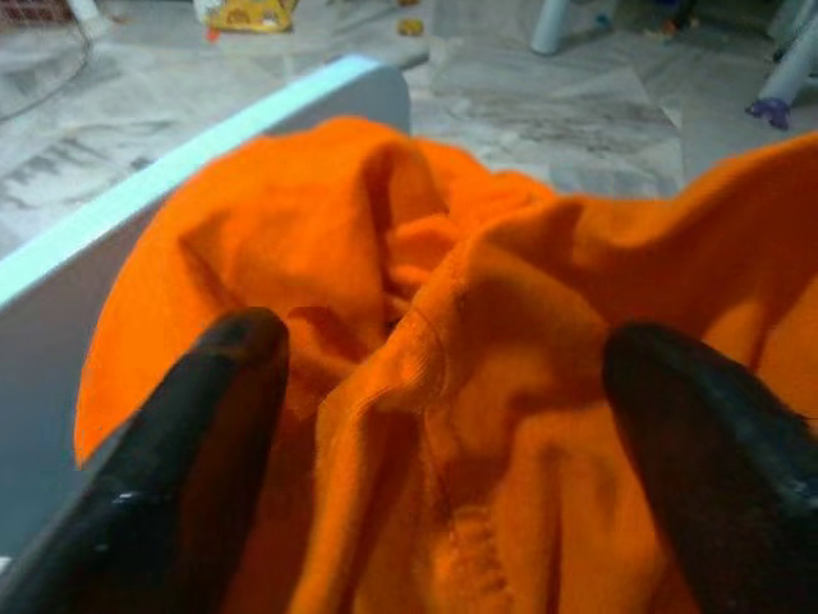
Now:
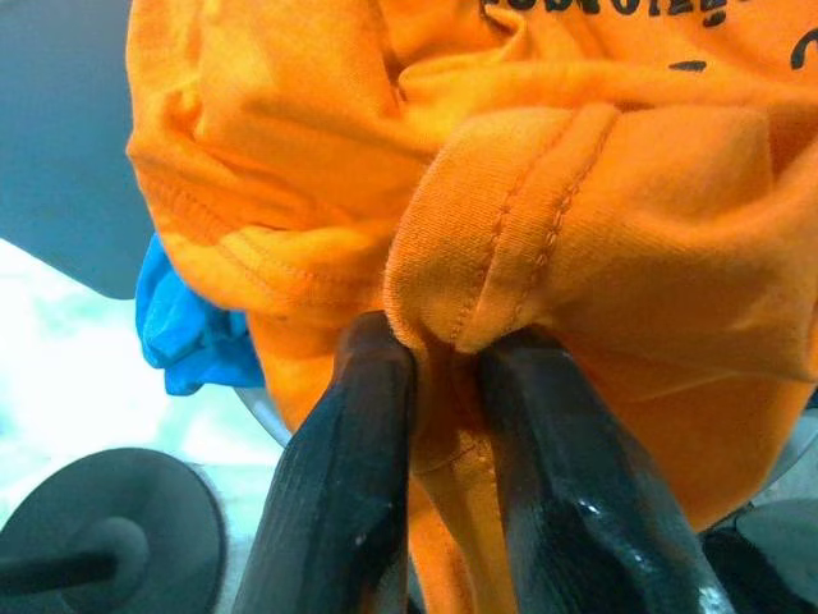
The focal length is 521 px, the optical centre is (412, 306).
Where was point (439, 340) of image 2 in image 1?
moved
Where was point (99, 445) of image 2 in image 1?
out of view
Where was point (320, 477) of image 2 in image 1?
on the gripper
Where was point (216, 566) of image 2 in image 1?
out of view
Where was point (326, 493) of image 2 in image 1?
on the gripper
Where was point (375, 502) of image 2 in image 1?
on the gripper
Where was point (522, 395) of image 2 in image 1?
on the gripper
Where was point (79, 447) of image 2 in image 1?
out of view
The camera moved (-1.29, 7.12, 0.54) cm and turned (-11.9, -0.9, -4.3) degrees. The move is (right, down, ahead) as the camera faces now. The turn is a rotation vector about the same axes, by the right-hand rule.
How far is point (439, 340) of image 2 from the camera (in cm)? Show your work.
Same point in image 1: it moved, so can't triangulate
Estimated depth ≈ 8.1 cm
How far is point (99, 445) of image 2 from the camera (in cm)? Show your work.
Same point in image 1: out of view, so can't triangulate
Estimated depth ≈ 73.9 cm
